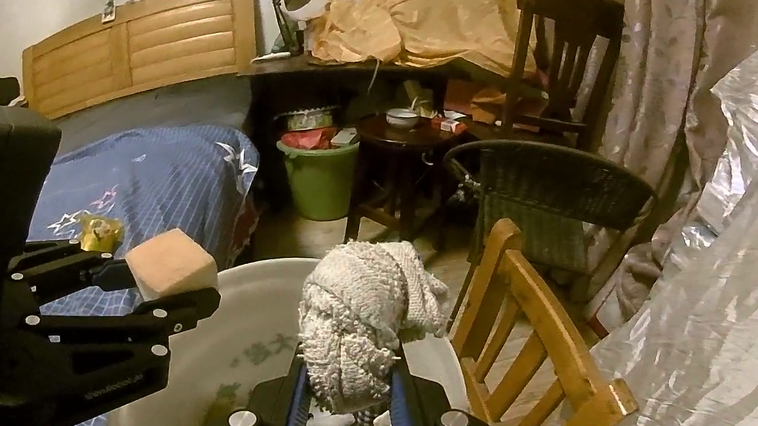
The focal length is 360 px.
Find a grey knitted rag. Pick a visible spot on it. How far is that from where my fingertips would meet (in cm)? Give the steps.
Where the fingertips would meet: at (351, 358), depth ≈ 12.9 cm
Grey knitted rag: at (366, 323), depth ≈ 11.4 cm
Ahead = object depth - fingertip depth = 11.4 - 12.9 = -1.5 cm
Right of the fingertips ≈ 0.5 cm
Down from the fingertips ≈ -1.6 cm
Straight-line distance = sqrt(ahead^2 + right^2 + down^2) = sqrt((-1.5)^2 + 0.5^2 + (-1.6)^2) = 2.2 cm
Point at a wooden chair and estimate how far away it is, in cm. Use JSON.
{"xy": [530, 347], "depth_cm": 31.9}
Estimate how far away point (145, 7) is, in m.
1.324
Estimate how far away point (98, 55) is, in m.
1.375
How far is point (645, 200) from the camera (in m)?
0.475
